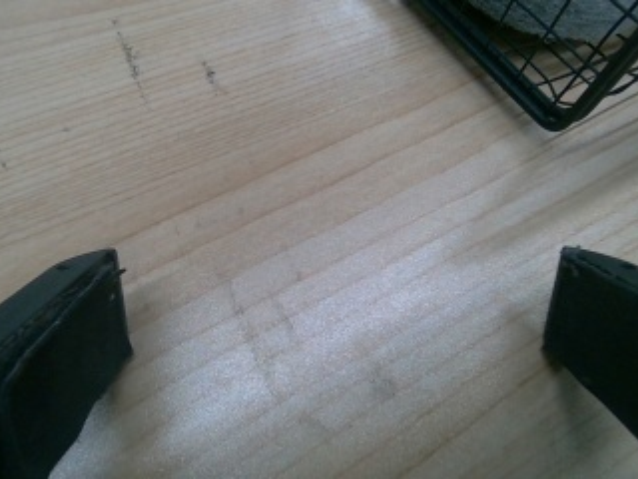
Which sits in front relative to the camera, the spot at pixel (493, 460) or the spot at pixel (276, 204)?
the spot at pixel (493, 460)

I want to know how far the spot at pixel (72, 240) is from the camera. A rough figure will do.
approx. 10 cm

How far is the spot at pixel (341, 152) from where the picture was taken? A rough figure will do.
approx. 12 cm

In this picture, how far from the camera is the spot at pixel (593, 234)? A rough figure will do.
approx. 11 cm

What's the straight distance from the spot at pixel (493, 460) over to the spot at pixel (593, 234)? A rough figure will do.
approx. 6 cm

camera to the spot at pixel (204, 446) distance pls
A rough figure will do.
approx. 9 cm

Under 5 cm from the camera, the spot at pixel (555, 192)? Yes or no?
no

